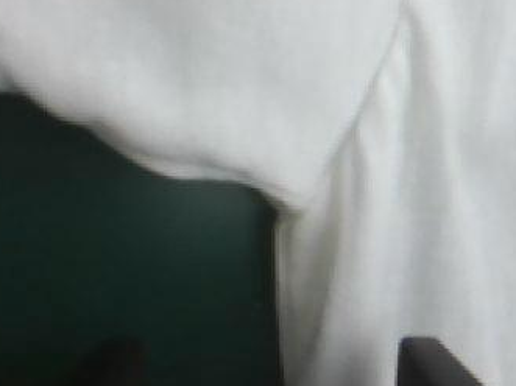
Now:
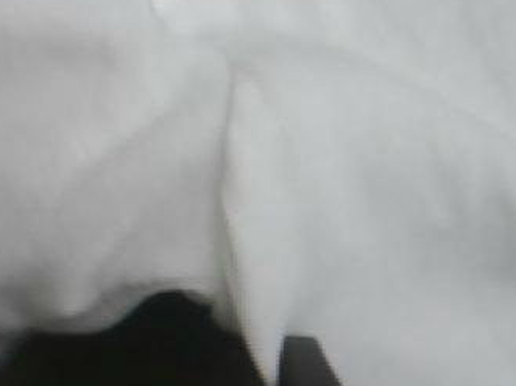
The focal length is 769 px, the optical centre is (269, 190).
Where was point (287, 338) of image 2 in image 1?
moved
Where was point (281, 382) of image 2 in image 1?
on the gripper
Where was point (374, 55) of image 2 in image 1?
out of view
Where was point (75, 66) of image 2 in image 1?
out of view
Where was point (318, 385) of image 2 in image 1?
on the gripper
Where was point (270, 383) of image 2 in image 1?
on the gripper
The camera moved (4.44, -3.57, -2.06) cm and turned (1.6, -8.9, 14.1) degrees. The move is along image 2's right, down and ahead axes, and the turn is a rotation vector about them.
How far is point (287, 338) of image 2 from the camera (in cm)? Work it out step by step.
Match in image 1: it moved, so can't triangulate
Depth: about 11.6 cm
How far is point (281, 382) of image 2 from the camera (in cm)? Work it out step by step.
Match in image 1: it moves with the camera, so can't triangulate
Depth: about 10.1 cm
